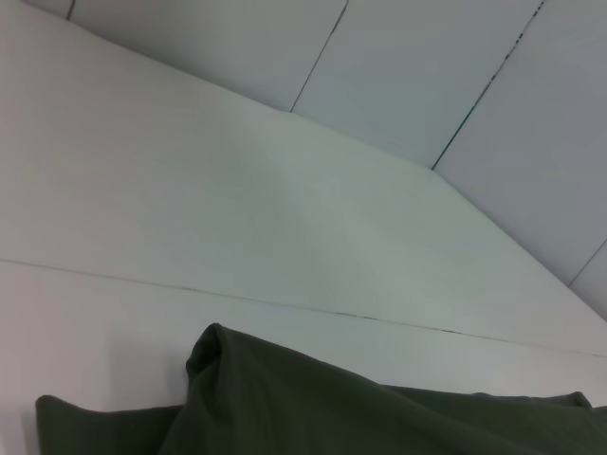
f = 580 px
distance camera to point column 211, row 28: 90.1 cm
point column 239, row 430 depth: 31.2 cm
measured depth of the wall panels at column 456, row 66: 113.9 cm
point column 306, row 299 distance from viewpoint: 47.7 cm
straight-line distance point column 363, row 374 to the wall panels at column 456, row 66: 87.6 cm
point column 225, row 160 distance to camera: 66.4 cm
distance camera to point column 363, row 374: 42.2 cm
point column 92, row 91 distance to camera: 63.9 cm
